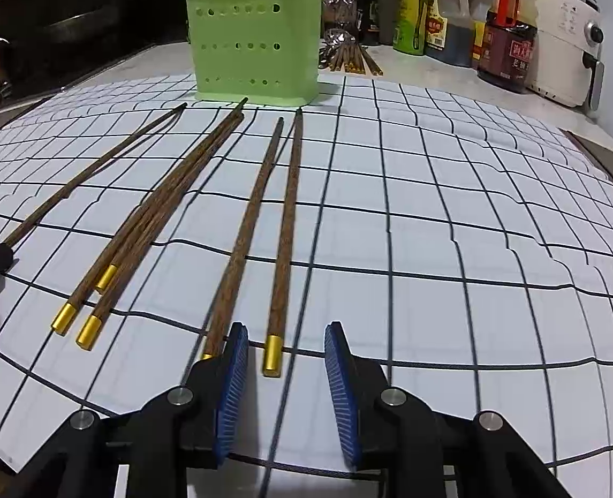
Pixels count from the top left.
Check whether pixel (x=364, y=141) lies at a greater depth than pixel (x=46, y=372). Write 1 for yes and 0 for no.
1
Where along the depth axis is pixel (x=517, y=437), counting from the camera? A rough figure will do. Spell it out.
fifty-six millimetres
Which one is closer up, pixel (x=243, y=76) or pixel (x=498, y=272)?
pixel (x=498, y=272)
Tell me which of pixel (x=471, y=267) and pixel (x=268, y=371) sits nearer to the lens.
pixel (x=268, y=371)
